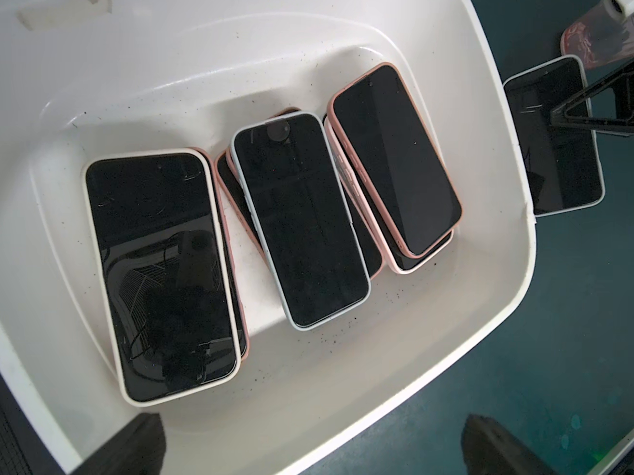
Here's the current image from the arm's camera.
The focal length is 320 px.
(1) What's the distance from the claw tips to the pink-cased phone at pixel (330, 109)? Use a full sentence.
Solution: The separation between the fingertips and the pink-cased phone at pixel (330, 109) measures 0.221 m.
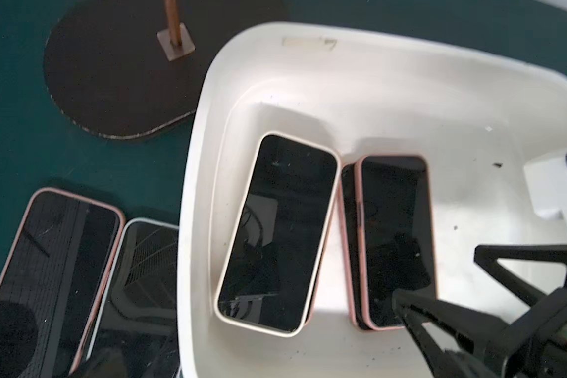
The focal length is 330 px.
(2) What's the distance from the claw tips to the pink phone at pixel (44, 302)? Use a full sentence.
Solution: The separation between the fingertips and the pink phone at pixel (44, 302) measures 0.258 m.
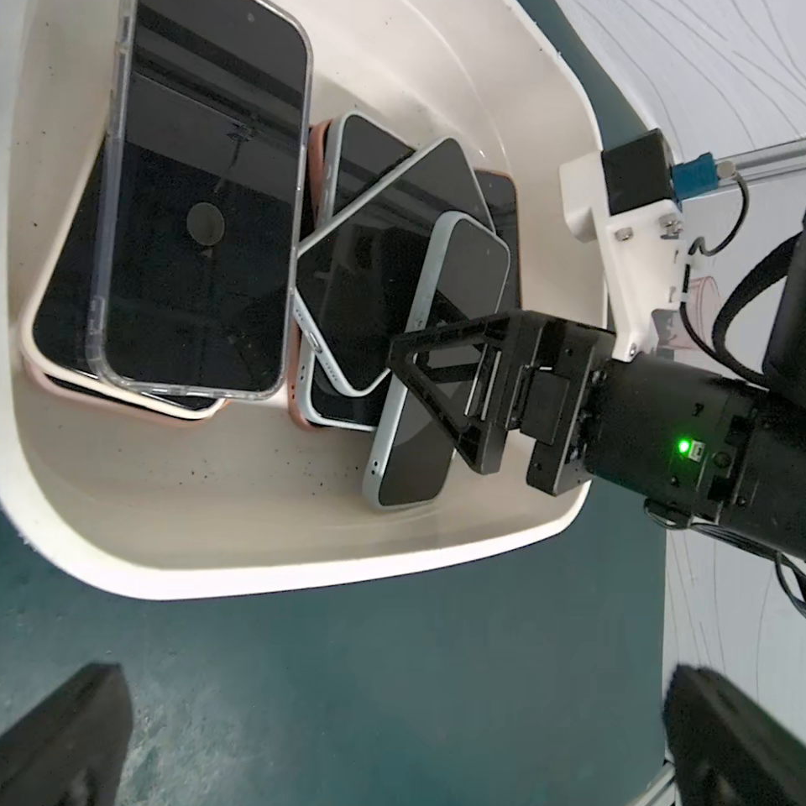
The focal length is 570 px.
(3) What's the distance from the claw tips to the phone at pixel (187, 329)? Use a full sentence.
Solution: The separation between the fingertips and the phone at pixel (187, 329) measures 0.158 m.
